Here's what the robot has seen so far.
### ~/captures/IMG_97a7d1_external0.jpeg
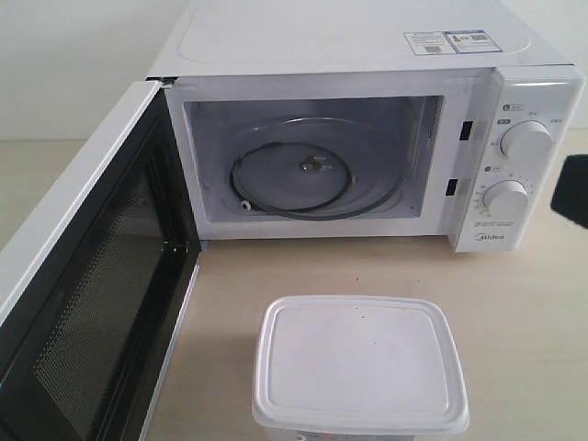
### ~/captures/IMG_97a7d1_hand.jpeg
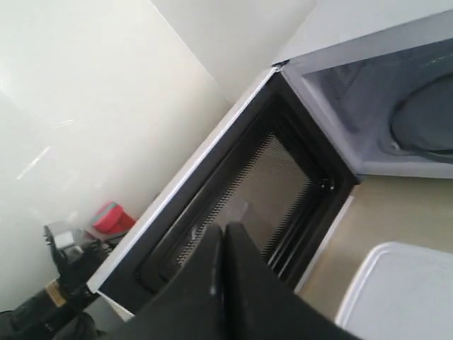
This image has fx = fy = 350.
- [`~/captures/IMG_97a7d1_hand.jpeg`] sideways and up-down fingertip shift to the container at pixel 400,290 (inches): right by 7 / down by 7
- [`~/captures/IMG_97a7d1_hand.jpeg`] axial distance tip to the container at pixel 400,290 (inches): 7
